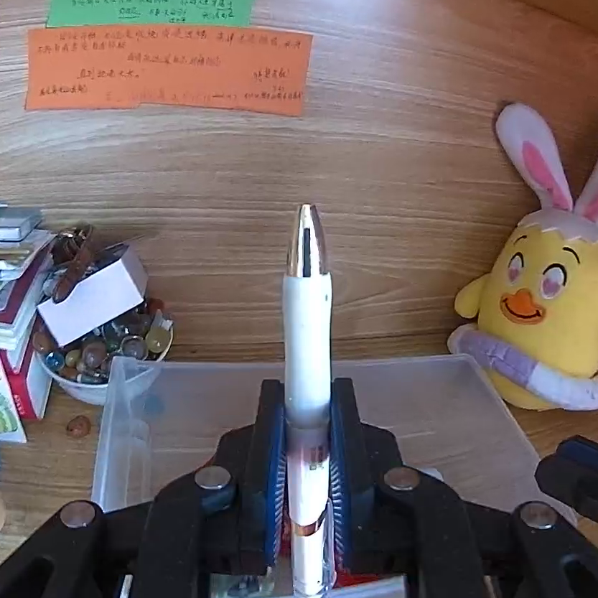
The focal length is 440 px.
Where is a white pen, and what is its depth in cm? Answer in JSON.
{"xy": [308, 321], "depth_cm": 10.0}
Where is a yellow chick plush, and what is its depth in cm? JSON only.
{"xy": [561, 314], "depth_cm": 31.1}
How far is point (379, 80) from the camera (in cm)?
31.4
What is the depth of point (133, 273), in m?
0.293
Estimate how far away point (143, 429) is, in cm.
28.4
